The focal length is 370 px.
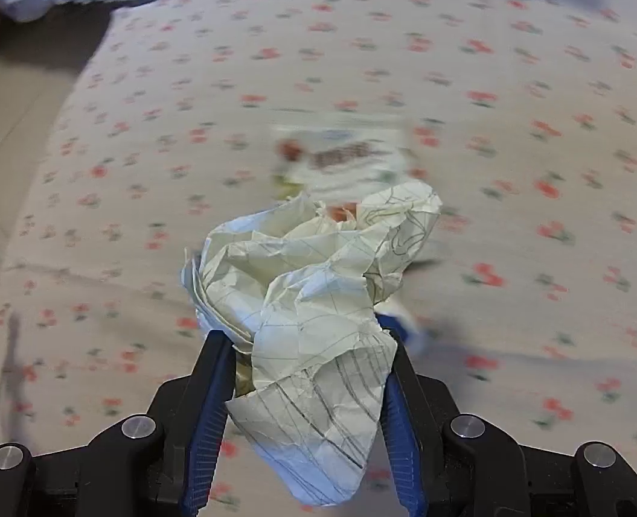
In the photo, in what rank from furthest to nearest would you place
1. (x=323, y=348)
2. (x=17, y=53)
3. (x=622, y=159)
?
(x=17, y=53) → (x=622, y=159) → (x=323, y=348)

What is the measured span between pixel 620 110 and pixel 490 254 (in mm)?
136

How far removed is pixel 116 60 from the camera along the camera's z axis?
35.5 centimetres

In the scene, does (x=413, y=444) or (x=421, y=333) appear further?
(x=421, y=333)

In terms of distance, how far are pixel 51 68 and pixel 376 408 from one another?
1370 mm

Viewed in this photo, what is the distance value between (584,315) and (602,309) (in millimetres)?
11

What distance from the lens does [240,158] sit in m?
0.256

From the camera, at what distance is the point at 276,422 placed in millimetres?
99

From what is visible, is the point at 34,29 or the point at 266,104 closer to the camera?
the point at 266,104

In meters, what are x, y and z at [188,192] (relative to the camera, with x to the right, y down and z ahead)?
(-0.083, -0.041, 0.256)

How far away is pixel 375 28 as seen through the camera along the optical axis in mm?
271

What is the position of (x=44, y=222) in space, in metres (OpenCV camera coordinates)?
(-0.222, -0.024, 0.290)

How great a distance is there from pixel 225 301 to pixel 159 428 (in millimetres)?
47

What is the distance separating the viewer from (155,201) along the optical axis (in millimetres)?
260

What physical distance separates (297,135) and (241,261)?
0.150 m

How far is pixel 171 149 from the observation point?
0.275 metres

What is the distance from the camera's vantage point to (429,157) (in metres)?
0.223

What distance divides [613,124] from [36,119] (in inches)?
47.68

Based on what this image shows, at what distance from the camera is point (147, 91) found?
1.025 feet

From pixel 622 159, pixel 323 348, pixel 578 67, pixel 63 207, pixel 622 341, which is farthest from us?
pixel 63 207

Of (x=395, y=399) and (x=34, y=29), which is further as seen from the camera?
(x=34, y=29)

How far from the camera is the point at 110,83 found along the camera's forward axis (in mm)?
339

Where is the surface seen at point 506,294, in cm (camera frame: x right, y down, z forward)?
(8.9, 1.9, 18.6)
